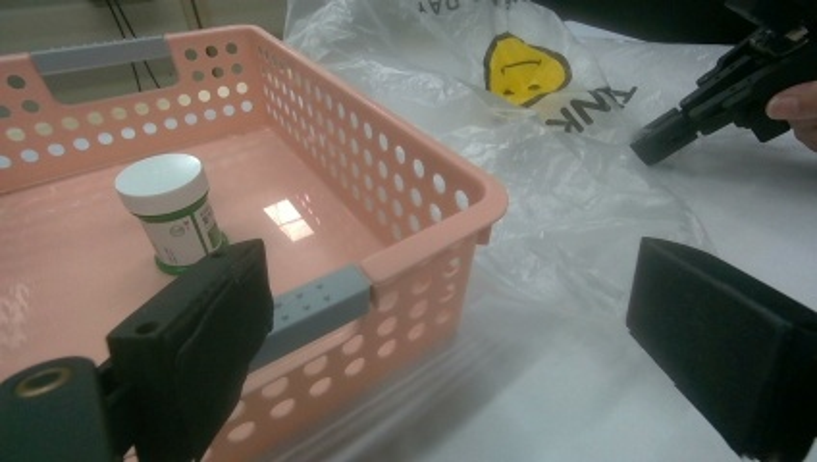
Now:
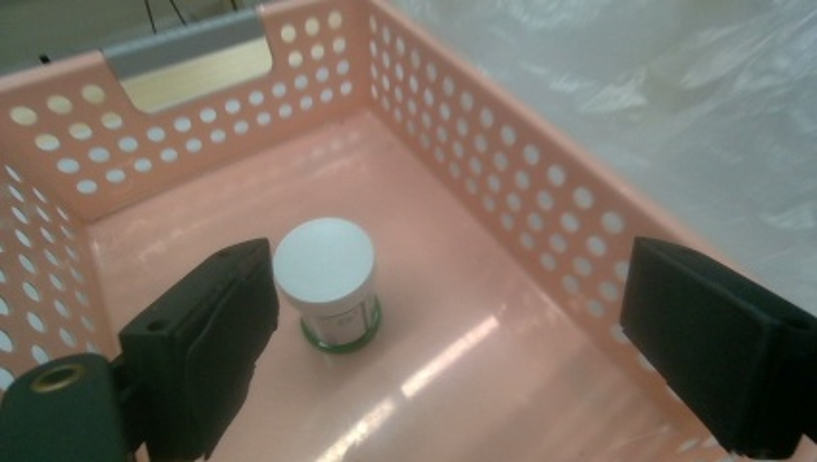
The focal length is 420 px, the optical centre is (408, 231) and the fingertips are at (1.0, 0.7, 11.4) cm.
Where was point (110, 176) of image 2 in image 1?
[25, 155]
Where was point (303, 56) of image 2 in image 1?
[205, 75]
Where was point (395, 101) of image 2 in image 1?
[286, 115]
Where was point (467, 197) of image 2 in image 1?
[331, 180]
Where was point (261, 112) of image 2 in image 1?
[168, 117]
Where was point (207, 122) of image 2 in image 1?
[118, 119]
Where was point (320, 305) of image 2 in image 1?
[146, 198]
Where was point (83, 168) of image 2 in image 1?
[1, 145]
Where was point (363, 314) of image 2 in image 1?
[198, 231]
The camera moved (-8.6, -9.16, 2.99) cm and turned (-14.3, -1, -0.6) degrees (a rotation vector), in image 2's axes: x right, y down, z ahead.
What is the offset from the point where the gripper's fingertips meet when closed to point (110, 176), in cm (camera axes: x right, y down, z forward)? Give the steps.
Match in image 1: (25, 155)
Lens distortion: small
Corrected for the turn = (25, 155) rotated by (14.3, 1, 0.6) degrees = (9, 37)
Disparity in y = 37 - 176 = -139 px
Pixels from centre = 37 - 231 = -194 px
Depth = (focal length · move down - pixels from centre · move ahead) / disparity = (420 · (-9.16) - (-194) · 2.99) / (-139) = (-3847.2 - (-580.06)) / (-139) = -3267.14 / (-139) = 23.5 cm
Right of the camera ≈ -16.9 cm
Down from the camera ≈ -3.1 cm
From the fingertips = (right, down, depth) - fingertips = (-16.9, -3.1, 23.5) - (1.0, 0.7, 11.4) = (-17.9, -3.8, 12.1) cm
Between the fingers? no
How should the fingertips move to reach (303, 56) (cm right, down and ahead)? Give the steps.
Match in image 1: (205, 75)
Lens distortion: small
Corrected for the turn = (205, 75) rotated by (14.3, 1, 0.6) degrees = (189, -60)
Disparity in y = -60 - 56 = -116 px
Pixels from centre = -60 - 231 = -291 px
Depth = (focal length · move down - pixels from centre · move ahead) / disparity = (420 · (-9.16) - (-291) · 2.99) / (-116) = (-3847.2 - (-870.09)) / (-116) = -2977.11 / (-116) = 25.7 cm
Right of the camera = (x - centre x) · depth / focal length = (303 - 408) · 25.7 / 420 = -6.4 cm
Down from the camera = (y - centre y) · depth / focal length = (56 - 231) · 25.7 / 420 = -10.7 cm
From the fingertips = (right, down, depth) - fingertips = (-6.4, -10.7, 25.7) - (1.0, 0.7, 11.4) = (-7.4, -11.4, 14.3) cm
Between the fingers? no
